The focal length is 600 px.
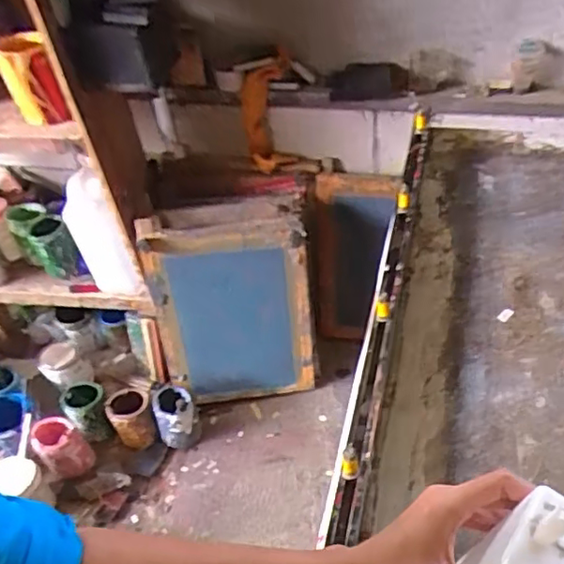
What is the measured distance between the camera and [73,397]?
5.133ft

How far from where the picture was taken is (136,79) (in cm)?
130.2

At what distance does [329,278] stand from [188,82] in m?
0.580

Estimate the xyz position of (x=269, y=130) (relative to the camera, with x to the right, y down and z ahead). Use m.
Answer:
(-0.017, -0.358, 1.609)

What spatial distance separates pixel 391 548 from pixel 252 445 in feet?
4.142

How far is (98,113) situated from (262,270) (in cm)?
45.2

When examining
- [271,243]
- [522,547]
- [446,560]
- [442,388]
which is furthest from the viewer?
[271,243]

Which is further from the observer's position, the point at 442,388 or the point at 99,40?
the point at 99,40

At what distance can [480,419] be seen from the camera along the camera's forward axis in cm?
59.0

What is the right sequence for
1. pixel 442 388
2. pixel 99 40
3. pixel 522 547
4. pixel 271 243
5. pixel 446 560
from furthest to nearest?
1. pixel 271 243
2. pixel 99 40
3. pixel 442 388
4. pixel 446 560
5. pixel 522 547

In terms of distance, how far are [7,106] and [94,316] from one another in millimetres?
582

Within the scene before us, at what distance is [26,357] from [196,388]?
1.584ft

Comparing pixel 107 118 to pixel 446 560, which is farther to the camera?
pixel 107 118

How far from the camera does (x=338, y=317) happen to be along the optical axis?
1.776 m

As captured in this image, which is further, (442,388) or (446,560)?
(442,388)

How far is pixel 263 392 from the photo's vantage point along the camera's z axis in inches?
63.96

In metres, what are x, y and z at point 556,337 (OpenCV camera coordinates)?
(0.322, 0.062, 0.666)

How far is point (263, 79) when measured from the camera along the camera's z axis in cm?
151.1

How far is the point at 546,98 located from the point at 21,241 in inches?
53.85

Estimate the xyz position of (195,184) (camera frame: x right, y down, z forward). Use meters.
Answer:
(-0.202, -0.228, 1.633)

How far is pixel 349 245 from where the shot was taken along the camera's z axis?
5.230 feet

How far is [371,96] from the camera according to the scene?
1498mm

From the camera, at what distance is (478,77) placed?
1460mm
